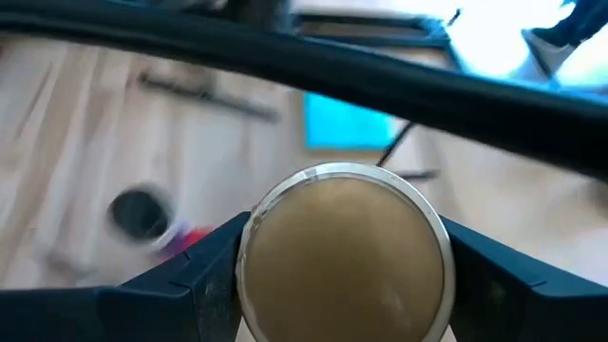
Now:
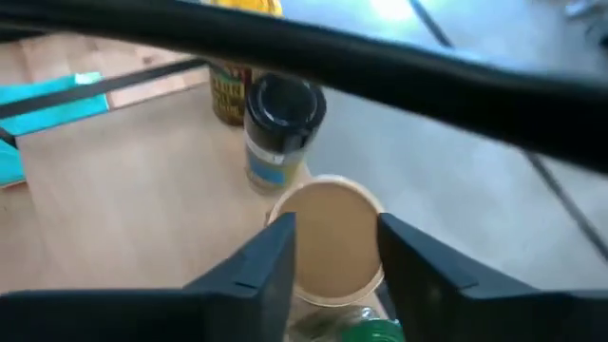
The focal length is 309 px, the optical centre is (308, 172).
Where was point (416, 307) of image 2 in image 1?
on the gripper
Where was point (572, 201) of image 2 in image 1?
out of view
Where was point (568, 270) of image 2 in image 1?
out of view
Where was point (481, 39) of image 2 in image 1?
out of view
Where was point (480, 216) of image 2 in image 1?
out of view
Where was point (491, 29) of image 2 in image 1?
out of view
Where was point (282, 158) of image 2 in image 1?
out of view
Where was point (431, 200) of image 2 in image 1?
hidden
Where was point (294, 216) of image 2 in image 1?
on the gripper
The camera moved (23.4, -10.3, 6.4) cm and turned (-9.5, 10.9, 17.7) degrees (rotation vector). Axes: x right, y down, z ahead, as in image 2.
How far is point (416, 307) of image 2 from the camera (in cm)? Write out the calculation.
In image 1: it moves with the camera, so can't triangulate
Estimated depth ≈ 7.5 cm
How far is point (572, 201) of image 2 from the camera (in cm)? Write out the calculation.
In image 1: out of view, so can't triangulate
Estimated depth ≈ 139.8 cm
